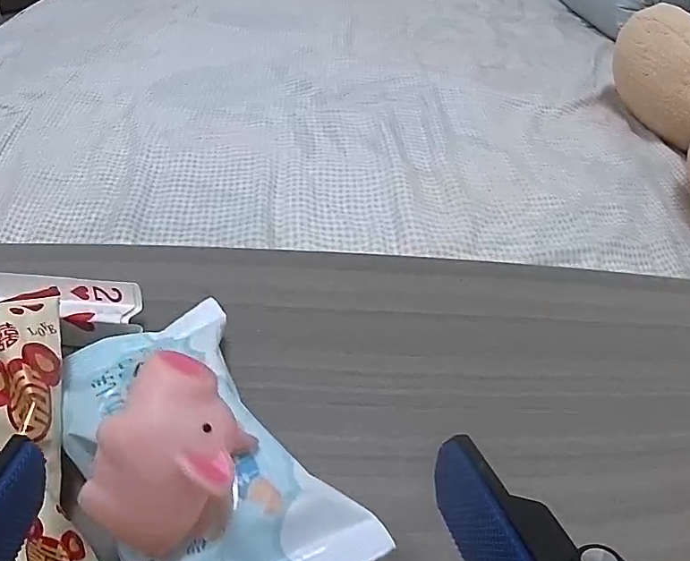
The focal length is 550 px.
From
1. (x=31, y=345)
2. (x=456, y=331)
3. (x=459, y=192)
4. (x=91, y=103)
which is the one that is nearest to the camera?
(x=31, y=345)

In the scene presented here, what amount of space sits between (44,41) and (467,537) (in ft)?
3.13

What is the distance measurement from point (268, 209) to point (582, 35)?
2.985 feet

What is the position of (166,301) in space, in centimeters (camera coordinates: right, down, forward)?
(-7.3, 0.8, 21.9)

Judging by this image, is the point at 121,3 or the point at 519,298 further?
the point at 121,3

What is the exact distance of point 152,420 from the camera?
0.11 m

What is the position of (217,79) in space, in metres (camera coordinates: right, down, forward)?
(-0.147, -0.248, 0.629)

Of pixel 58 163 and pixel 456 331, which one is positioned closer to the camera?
pixel 456 331

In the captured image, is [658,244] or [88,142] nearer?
[658,244]

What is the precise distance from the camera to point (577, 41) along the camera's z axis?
941mm

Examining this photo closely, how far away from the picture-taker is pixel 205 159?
0.48 metres

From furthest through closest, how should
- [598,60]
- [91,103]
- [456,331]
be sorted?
[598,60] > [91,103] > [456,331]

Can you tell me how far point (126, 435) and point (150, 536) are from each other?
0.03 m

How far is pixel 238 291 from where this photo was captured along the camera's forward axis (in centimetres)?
22.6

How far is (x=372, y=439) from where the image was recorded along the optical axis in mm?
180

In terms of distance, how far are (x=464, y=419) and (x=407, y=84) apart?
54.7cm

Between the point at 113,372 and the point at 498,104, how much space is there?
23.70 inches

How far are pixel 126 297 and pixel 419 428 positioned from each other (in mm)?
119

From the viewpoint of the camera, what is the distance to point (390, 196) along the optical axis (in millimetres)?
459

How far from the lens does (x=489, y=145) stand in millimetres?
549

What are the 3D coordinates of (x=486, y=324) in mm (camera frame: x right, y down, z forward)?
(59, 17, 223)

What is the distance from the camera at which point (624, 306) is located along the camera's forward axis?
24.0cm

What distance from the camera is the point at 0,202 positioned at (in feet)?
1.37
